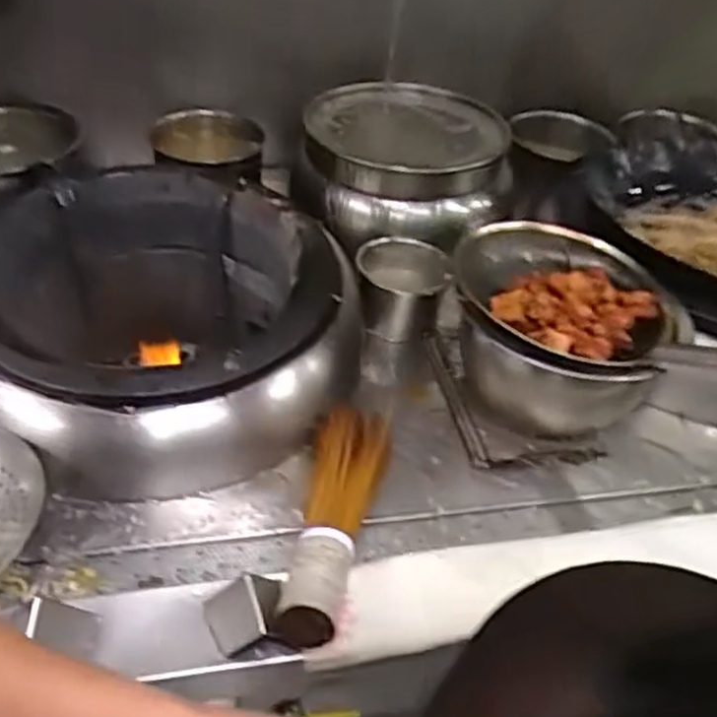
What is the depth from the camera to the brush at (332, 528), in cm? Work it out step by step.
Opposite edges: (362, 413), (292, 648)
Physical span across the view ~ 24.5 cm
Span in the image = sqrt((362 - 292)**2 + (648 - 413)**2) = 245 px
Focal length ~ 690 px
Distance from the camera = focal length * physical span / span in the image = 690 * 24.5 / 245 = 69.0 cm
